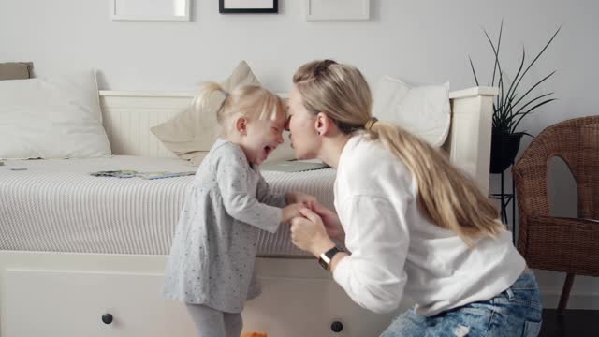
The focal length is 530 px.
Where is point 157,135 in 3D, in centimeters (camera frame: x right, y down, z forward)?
(-59, -14, 221)

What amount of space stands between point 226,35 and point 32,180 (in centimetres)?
120

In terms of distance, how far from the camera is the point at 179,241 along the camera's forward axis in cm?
129

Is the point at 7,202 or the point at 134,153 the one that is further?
the point at 134,153

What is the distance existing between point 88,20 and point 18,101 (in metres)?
0.50

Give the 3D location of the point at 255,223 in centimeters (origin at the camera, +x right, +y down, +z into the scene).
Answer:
(-10, 13, 125)

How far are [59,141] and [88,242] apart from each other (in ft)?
2.97

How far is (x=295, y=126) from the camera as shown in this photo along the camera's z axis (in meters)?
1.14

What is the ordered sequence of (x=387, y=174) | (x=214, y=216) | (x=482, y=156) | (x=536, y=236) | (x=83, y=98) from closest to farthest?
(x=387, y=174)
(x=214, y=216)
(x=482, y=156)
(x=536, y=236)
(x=83, y=98)

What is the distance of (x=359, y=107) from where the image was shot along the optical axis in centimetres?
111

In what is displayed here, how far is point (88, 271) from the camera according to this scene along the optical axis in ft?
4.93

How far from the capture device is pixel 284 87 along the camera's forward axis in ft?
7.95

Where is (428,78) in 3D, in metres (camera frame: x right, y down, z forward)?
(0.58, -0.41, 2.40)

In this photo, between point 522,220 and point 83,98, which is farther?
point 83,98

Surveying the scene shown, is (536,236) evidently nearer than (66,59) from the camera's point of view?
Yes

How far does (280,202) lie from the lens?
4.58ft

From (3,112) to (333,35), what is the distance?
1453 millimetres

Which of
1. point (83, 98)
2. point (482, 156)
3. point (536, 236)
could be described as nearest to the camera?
point (482, 156)

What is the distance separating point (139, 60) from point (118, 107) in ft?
0.78

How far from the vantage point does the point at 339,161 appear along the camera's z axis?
111cm

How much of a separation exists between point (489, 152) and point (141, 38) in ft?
5.42

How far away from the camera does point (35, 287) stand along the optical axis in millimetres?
1520

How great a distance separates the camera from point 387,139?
104 cm
